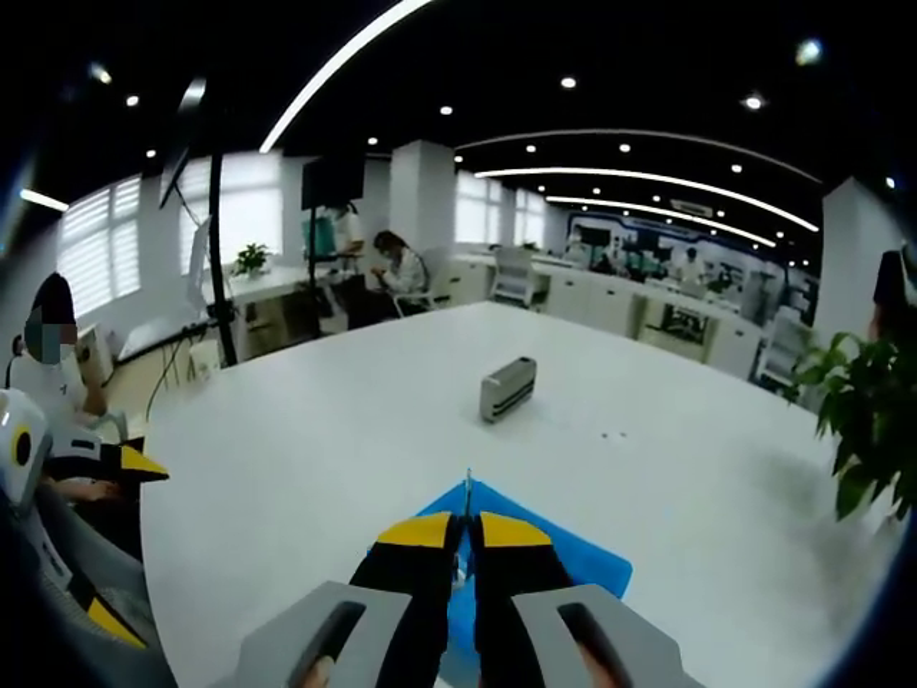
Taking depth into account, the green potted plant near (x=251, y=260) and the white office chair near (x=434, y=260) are 1877 millimeters apart.
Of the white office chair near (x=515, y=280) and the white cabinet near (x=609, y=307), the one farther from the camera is the white office chair.
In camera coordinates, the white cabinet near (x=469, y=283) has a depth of 3407 millimeters.
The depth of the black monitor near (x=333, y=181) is 1463 millimeters.
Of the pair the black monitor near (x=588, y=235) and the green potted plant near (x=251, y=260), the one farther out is the black monitor.
